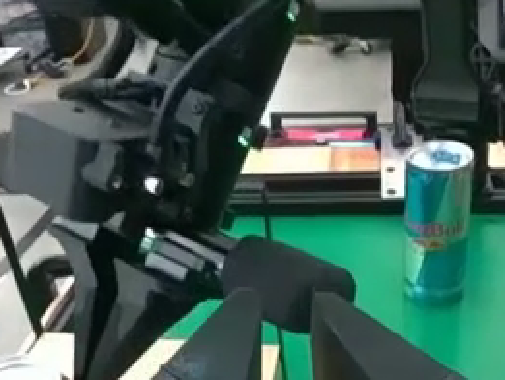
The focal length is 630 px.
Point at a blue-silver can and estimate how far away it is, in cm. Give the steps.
Location: (436, 198)
Endpoints: (431, 303), (441, 140)
Span in pixels = √((441 - 431)² + (303 - 140)²) = 163 px
Actual span ≈ 14.0 cm
Distance from the camera = focal length · actual span / span in pixels = 630 · 14.0 / 163 = 54.1 cm
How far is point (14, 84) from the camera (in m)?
4.09
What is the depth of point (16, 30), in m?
4.90
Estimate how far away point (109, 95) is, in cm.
25.8
